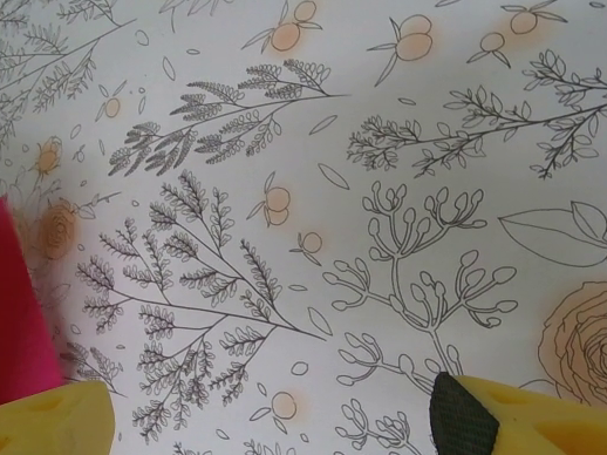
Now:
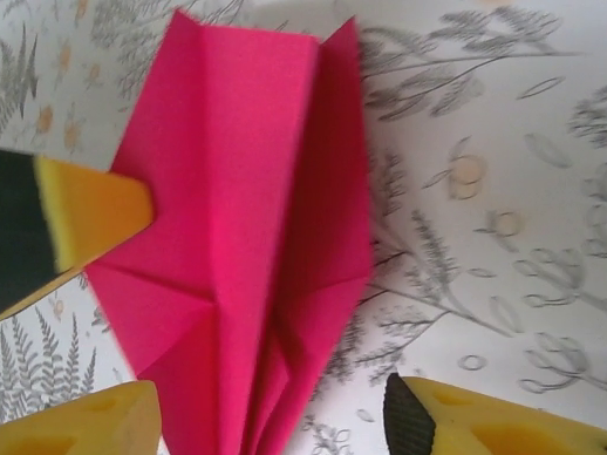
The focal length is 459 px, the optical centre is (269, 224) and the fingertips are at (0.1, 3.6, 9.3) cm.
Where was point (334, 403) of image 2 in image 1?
[196, 428]
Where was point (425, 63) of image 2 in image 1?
[238, 110]
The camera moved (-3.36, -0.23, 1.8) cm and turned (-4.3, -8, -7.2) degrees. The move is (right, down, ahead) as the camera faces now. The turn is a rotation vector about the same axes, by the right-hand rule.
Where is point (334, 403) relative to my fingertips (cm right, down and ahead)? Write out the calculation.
Same point in image 1: (196, 428)
Lens distortion: small
Corrected for the turn = (196, 428) rotated by (4.3, 8, 7.2) degrees = (240, 379)
Parallax in x = 240 - 334 = -94 px
Pixels from centre = 240 - 269 = -29 px
Depth = (focal length * move right - pixels from centre * move ahead) / parallax = (459 * (-3.36) - (-29) * 1.8) / (-94) = (-1542.24 - (-52.2)) / (-94) = -1490.04 / (-94) = 15.9 cm
Right of the camera = (x - centre x) * depth / focal length = (334 - 269) * 15.9 / 459 = 2.3 cm
Down from the camera = (y - centre y) * depth / focal length = (403 - 224) * 15.9 / 459 = 6.2 cm
From the fingertips = (right, down, depth) - fingertips = (2.3, 6.2, 15.9) - (0.1, 3.6, 9.3) = (2.2, 2.6, 6.6) cm
Between the fingers? no
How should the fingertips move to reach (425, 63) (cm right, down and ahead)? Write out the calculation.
Same point in image 1: (238, 110)
Lens distortion: small
Corrected for the turn = (238, 110) rotated by (4.3, 8, 7.2) degrees = (319, 73)
Parallax in x = 319 - 425 = -106 px
Pixels from centre = 319 - 269 = 50 px
Depth = (focal length * move right - pixels from centre * move ahead) / parallax = (459 * (-3.36) - 50 * 1.8) / (-106) = (-1542.24 - 90) / (-106) = -1632.24 / (-106) = 15.4 cm
Right of the camera = (x - centre x) * depth / focal length = (425 - 269) * 15.4 / 459 = 5.2 cm
Down from the camera = (y - centre y) * depth / focal length = (63 - 224) * 15.4 / 459 = -5.4 cm
From the fingertips = (right, down, depth) - fingertips = (5.2, -5.4, 15.4) - (0.1, 3.6, 9.3) = (5.1, -9.0, 6.1) cm
Between the fingers? no
